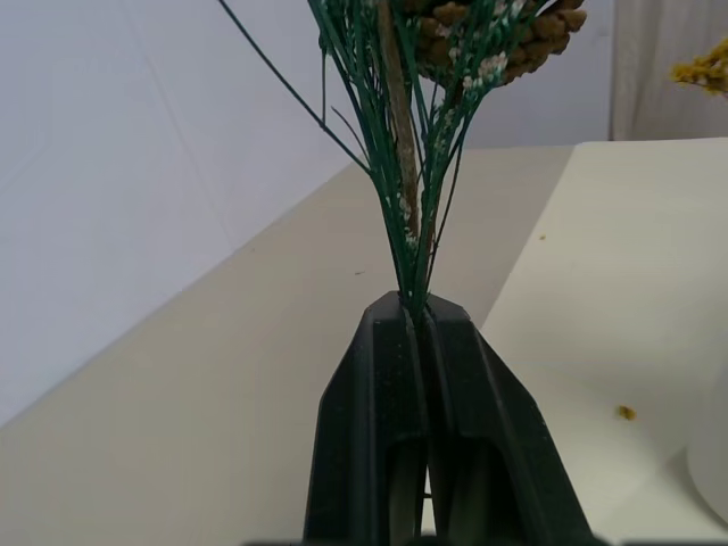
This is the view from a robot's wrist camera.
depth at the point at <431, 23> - 9 cm
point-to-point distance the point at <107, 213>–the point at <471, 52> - 44 cm
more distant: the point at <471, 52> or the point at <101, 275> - the point at <101, 275>
